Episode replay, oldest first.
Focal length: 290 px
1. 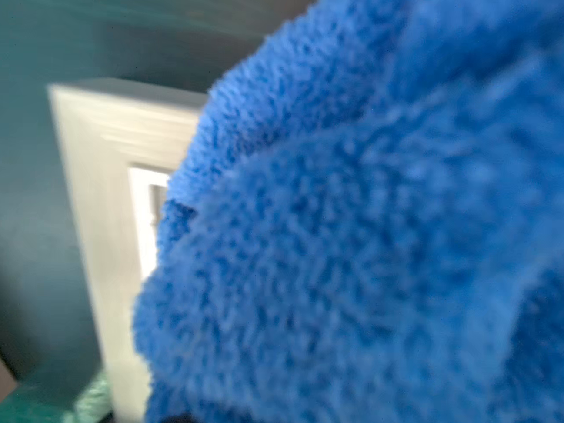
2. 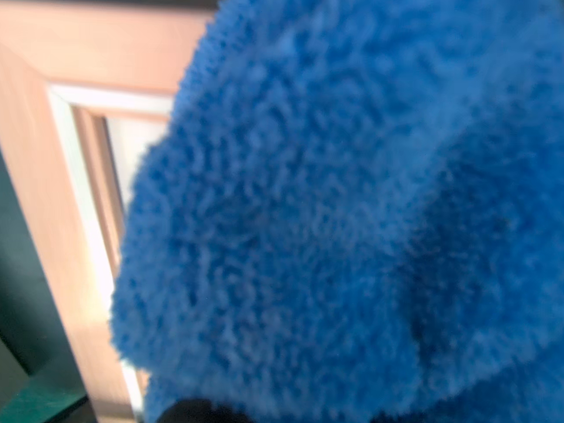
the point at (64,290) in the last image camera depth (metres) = 0.113
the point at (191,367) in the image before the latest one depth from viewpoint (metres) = 0.055
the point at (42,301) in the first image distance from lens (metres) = 0.142
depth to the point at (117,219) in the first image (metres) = 0.095
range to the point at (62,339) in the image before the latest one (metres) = 0.151
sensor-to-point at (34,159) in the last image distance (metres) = 0.091
